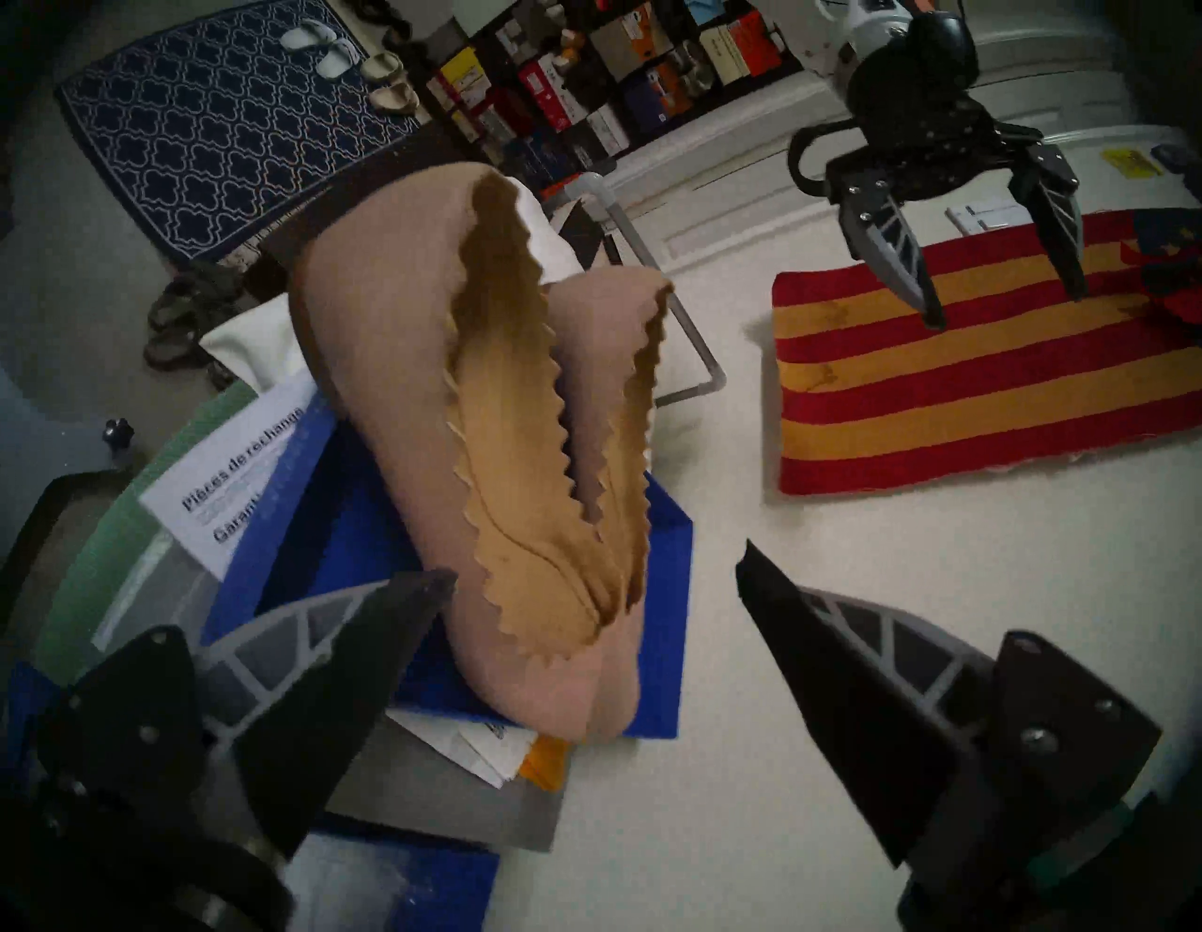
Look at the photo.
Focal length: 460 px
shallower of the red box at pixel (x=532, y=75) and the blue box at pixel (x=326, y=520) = The blue box.
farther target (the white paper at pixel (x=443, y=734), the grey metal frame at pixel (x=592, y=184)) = The grey metal frame.
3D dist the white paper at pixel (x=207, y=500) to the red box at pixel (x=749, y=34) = 1.978 m.
